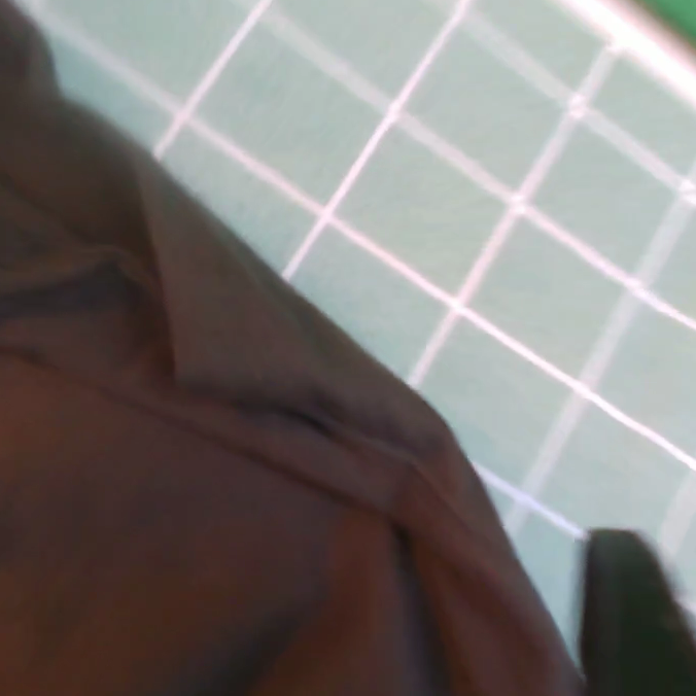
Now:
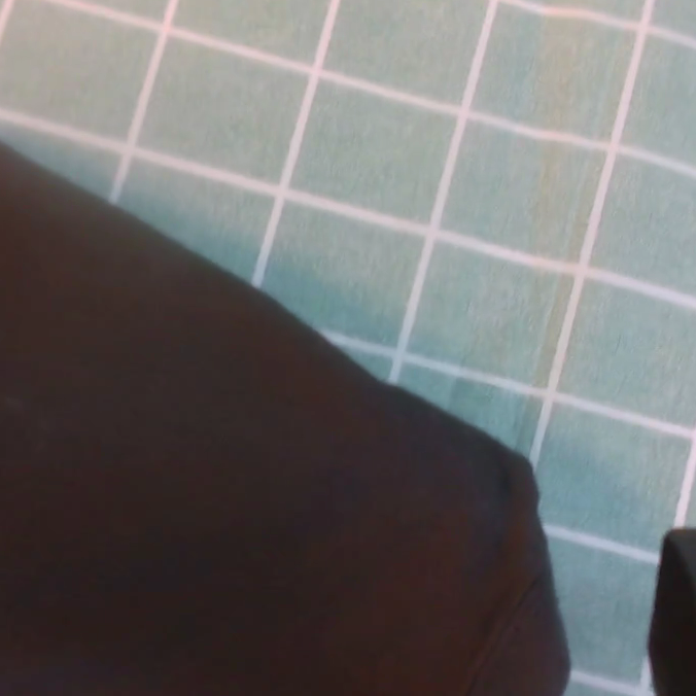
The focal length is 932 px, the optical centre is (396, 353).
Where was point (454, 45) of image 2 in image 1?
[538, 422]
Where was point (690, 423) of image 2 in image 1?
out of view
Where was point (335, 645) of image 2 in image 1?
out of view
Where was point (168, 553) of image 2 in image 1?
out of view
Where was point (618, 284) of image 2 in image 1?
out of view
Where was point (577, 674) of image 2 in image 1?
out of view
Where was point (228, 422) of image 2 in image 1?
out of view
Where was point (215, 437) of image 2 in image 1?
out of view
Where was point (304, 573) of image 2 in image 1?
out of view
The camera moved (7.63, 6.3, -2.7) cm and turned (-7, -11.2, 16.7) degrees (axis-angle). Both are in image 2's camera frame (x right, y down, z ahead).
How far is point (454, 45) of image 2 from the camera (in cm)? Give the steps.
Same point in image 1: (538, 422)
Lens distortion: small
Corrected for the turn = (538, 422) rotated by (7, 11.2, -16.7) degrees = (728, 236)
Parallax in x = 728 − 454 = 274 px
Pixels from centre = 728 − 396 = 332 px
Depth = (focal length × move right − pixels from centre × move ahead) ÷ parallax = (932 × 7.63 − 332 × (-2.7)) ÷ 274 = (7111.16 − (-896.4)) ÷ 274 = 8007.56 ÷ 274 = 29.2 cm
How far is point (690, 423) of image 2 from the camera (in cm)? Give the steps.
Same point in image 1: out of view, so can't triangulate
Depth ≈ 28.2 cm
